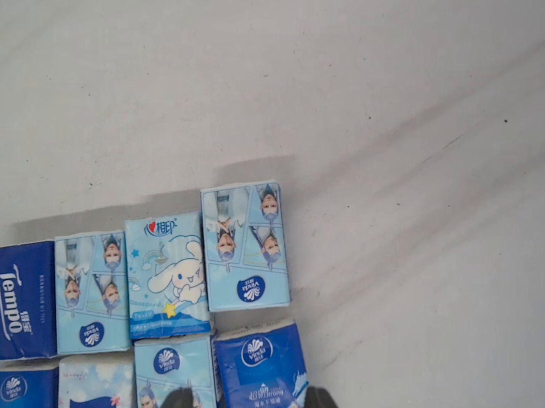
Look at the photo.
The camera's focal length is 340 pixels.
Prompt: If I want to set a napkin beside the light-blue packet seen at (89, 254) on the side away from the blue packet seen at (259, 352), which side of the light-blue packet seen at (89, 254) is that in the image, left or right?
1) right 2) left
Response: 2

Prompt: Would you disagree or agree that, from the camera's view, the light-blue packet seen at (89, 254) is not on the gripper's right?
1) disagree 2) agree
Response: 2

